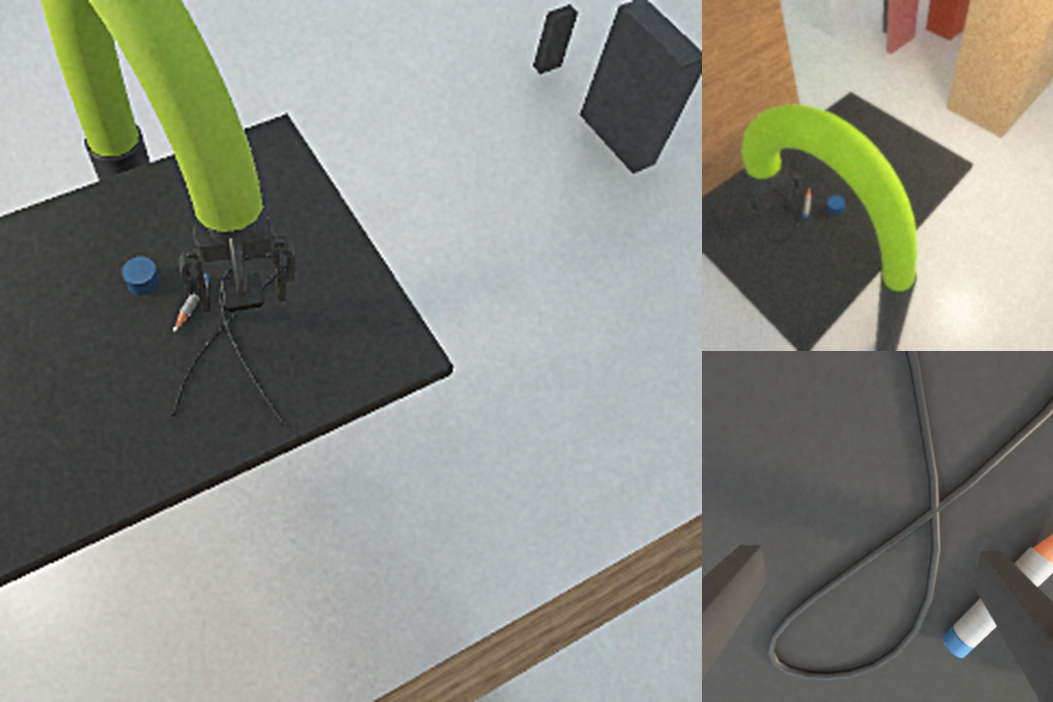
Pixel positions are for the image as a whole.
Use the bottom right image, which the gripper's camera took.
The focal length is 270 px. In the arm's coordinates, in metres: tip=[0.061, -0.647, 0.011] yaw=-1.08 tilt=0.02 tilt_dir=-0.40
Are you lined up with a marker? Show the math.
Marker: at (978, 614)
Spot straight below the gripper: (871, 548)
Gap right in the image: about 0.056 m
Gap up in the image: about -0.031 m
Image right, in the arm's axes = (cos(yaw), sin(yaw)) = (cos(-1.08), sin(-1.08)) = (0.471, -0.882)
Image up, in the arm's axes = (-sin(yaw), cos(yaw)) = (0.882, 0.471)
Move = gap right * image right + gap up * image up = 0.056 * (0.471, -0.882) + (-0.031) * (0.882, 0.471) = (-0.001, -0.064) m
New position = tip + move = (0.061, -0.647) + (-0.001, -0.064) = (0.060, -0.711) m
Distance to move = sqrt((-0.001)^2 + (-0.064)^2) = 0.064 m
Lined up (within 0.02 m)? 0.064 >= 0.02, so no
